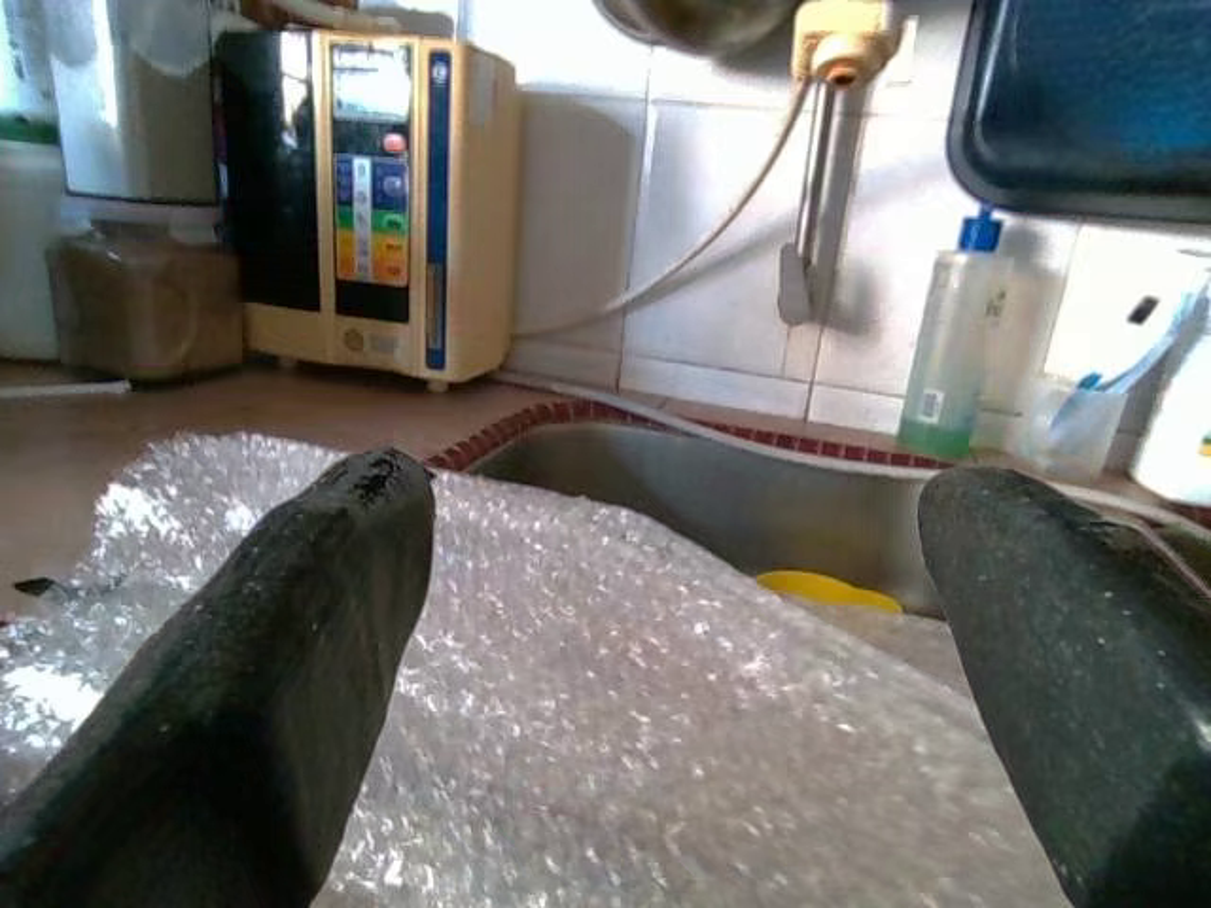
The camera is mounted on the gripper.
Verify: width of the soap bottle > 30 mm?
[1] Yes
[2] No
1
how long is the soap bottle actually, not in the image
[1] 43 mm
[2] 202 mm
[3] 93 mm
2
